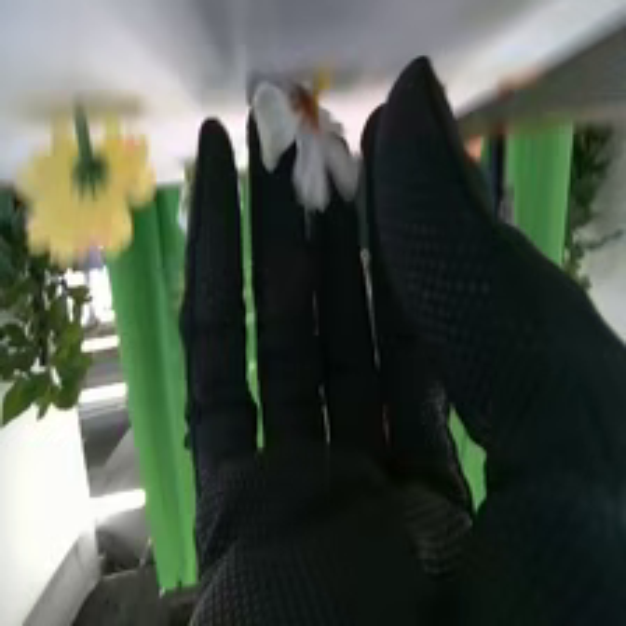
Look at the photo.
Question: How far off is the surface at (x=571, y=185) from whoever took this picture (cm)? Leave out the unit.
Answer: 208.6

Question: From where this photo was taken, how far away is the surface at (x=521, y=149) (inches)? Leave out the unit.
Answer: 46.9

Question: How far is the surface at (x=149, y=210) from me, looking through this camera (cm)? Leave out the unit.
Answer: 114.0

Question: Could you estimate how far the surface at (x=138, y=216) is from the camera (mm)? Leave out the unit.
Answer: 1128

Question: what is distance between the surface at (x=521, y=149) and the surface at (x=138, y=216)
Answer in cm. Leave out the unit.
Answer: 142.9

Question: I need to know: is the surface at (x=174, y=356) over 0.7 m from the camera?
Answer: yes

